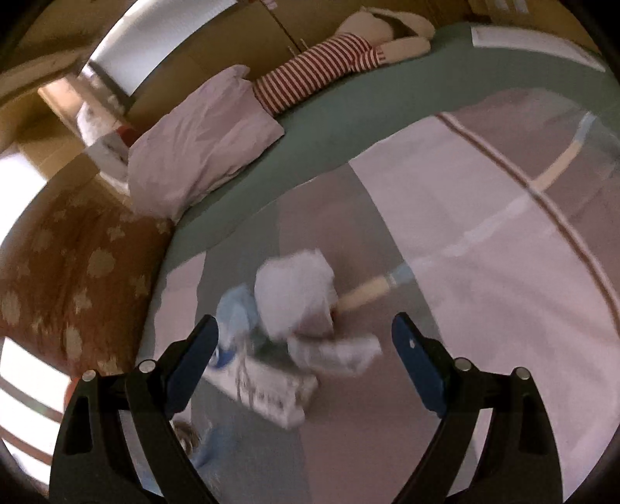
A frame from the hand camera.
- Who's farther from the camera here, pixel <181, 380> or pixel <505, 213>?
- Pixel <505, 213>.
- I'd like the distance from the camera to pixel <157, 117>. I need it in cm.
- Approx. 83.3 centimeters.
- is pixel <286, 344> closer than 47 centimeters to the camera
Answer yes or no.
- Yes.
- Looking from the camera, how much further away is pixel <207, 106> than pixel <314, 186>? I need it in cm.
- Approx. 22.8 centimeters.
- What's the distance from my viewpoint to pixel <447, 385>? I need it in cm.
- Approx. 6.0 centimeters.
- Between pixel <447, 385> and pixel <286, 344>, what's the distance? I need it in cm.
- Approx. 16.3 centimeters.
